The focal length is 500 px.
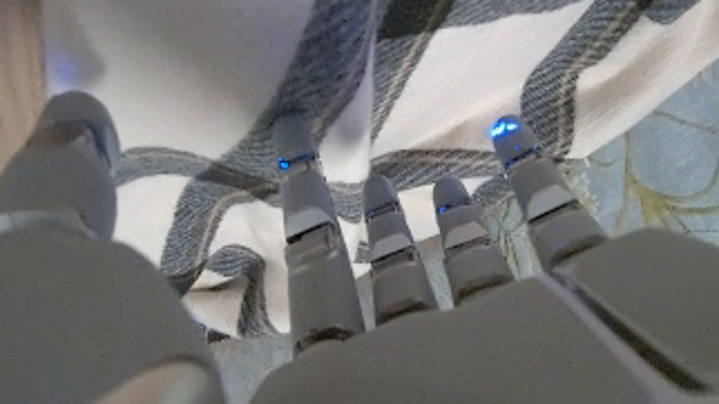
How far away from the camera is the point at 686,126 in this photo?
589 mm

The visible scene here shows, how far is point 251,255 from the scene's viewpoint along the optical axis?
39.1 cm

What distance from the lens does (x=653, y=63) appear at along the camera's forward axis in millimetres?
355

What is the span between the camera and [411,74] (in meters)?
0.28

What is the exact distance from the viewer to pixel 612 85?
363mm

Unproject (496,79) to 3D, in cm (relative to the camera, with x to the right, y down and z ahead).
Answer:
(9.2, -7.6, 33.5)

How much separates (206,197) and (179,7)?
0.14 meters

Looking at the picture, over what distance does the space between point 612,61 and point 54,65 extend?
336 mm

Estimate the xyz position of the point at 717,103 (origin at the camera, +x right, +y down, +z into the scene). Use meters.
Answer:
(0.397, -0.100, 0.556)

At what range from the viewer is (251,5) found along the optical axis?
159 millimetres

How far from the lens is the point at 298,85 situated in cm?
19.2

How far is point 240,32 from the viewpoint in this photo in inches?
6.53

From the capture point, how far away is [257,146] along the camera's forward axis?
218 millimetres

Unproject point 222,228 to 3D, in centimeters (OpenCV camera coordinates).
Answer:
(-9.3, 1.7, 33.4)
